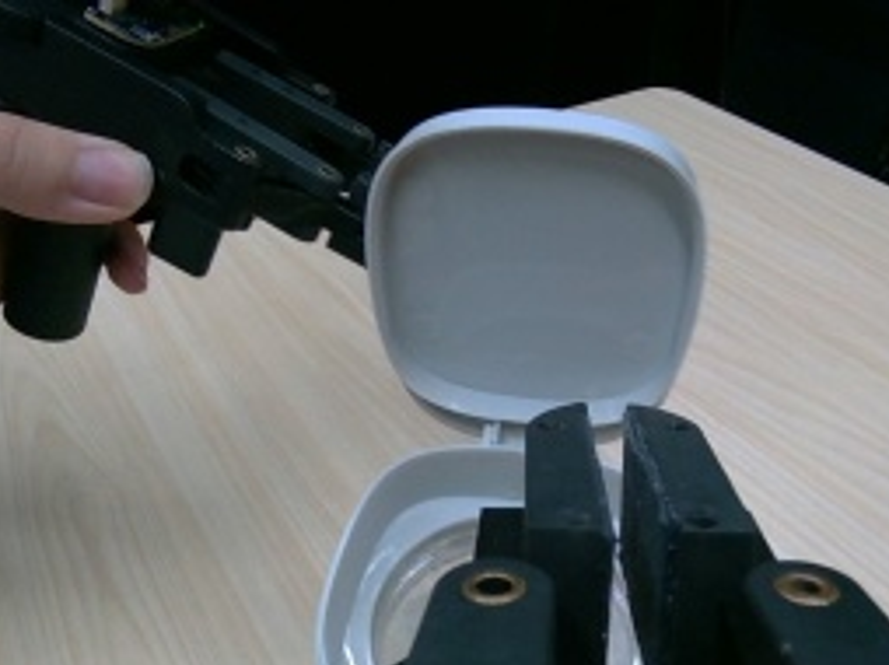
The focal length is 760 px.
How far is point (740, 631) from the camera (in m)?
0.070
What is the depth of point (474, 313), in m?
0.192
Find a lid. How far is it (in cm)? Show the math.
Location: (533, 211)
Edge pixels: (369, 266), (701, 266)
Apparent span = 701 - 369 = 332 px
Actual span ≈ 7.8 cm
Distance from the camera = focal length * actual span / apparent span = 760 * 7.8 / 332 = 17.9 cm
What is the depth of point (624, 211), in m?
0.172
